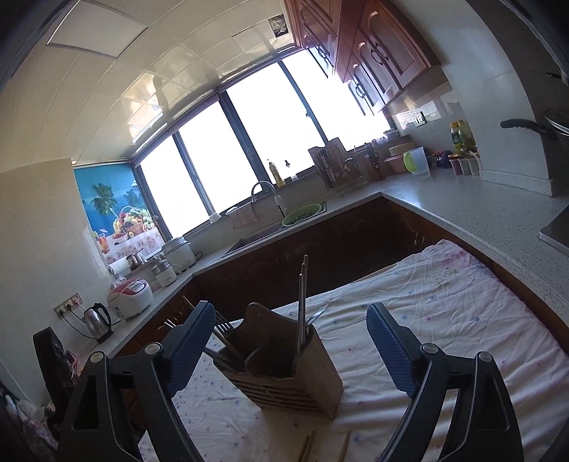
The spot at (243, 223) has a depth from the camera of 1.90 meters.
Between the spot at (189, 172) and the spot at (320, 90), the one closer to the camera is the spot at (320, 90).
The image puts the spot at (304, 409) at a depth of 0.24 meters.
The depth of the spot at (368, 258) is 1.29 meters.
The distance separating the spot at (368, 258) and the spot at (243, 223) is roughly 1.11 meters.
The camera sees the spot at (230, 279) at a depth of 1.49 meters.
The spot at (367, 161) is at a depth of 1.46 meters.
